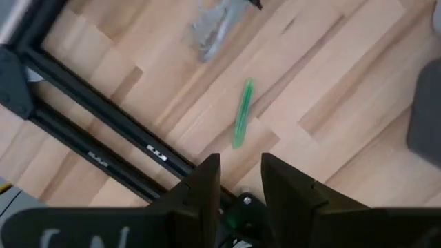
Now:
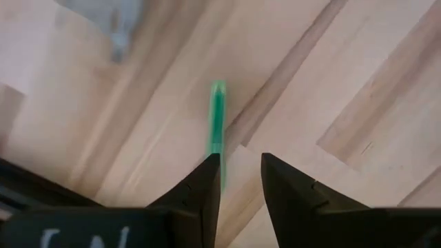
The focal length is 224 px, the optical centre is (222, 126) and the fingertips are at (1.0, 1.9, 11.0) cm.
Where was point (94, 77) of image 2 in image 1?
[184, 68]
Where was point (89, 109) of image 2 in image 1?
[176, 85]
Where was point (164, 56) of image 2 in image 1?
[225, 62]
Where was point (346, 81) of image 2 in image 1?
[318, 88]
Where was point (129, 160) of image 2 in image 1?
[190, 118]
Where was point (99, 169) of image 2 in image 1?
[172, 121]
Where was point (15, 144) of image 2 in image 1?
[128, 99]
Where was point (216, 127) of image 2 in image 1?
[244, 105]
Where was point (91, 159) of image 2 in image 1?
[169, 115]
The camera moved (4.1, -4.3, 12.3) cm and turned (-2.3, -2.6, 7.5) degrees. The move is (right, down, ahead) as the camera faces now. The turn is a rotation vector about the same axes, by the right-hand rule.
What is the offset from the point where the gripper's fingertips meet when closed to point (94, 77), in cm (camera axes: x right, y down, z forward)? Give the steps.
Same point in image 1: (184, 68)
Lens distortion: small
Without the rotation = (184, 68) rotated by (2.3, 2.6, -7.5) degrees = (186, 64)
Parallax in x = 186 - 94 = 92 px
Pixels from centre = 186 - 222 = -36 px
Depth = (focal length * move right - pixels from centre * move ahead) / parallax = (224 * 4.1 - (-36) * 12.3) / 92 = (918.4 - (-442.8)) / 92 = 1361.2 / 92 = 14.8 cm
Right of the camera ~ -8.6 cm
Down from the camera ~ -3.3 cm
From the fingertips = (right, down, depth) - fingertips = (-8.6, -3.3, 14.8) - (1.0, 1.9, 11.0) = (-9.6, -5.2, 3.8) cm
Between the fingers? no
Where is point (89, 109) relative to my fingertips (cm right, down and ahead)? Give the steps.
Same point in image 1: (176, 85)
Lens distortion: small
Without the rotation = (176, 85) rotated by (2.3, 2.6, -7.5) degrees = (181, 82)
Parallax in x = 181 - 89 = 92 px
Pixels from centre = 181 - 222 = -41 px
Depth = (focal length * move right - pixels from centre * move ahead) / parallax = (224 * 4.1 - (-41) * 12.3) / 92 = (918.4 - (-504.3)) / 92 = 1422.7 / 92 = 15.5 cm
Right of the camera = (x - centre x) * depth / focal length = (89 - 222) * 15.5 / 224 = -9.2 cm
Down from the camera = (y - centre y) * depth / focal length = (109 - 126) * 15.5 / 224 = -1.2 cm
From the fingertips = (right, down, depth) - fingertips = (-9.2, -1.2, 15.5) - (1.0, 1.9, 11.0) = (-10.2, -3.1, 4.5) cm
Between the fingers? no
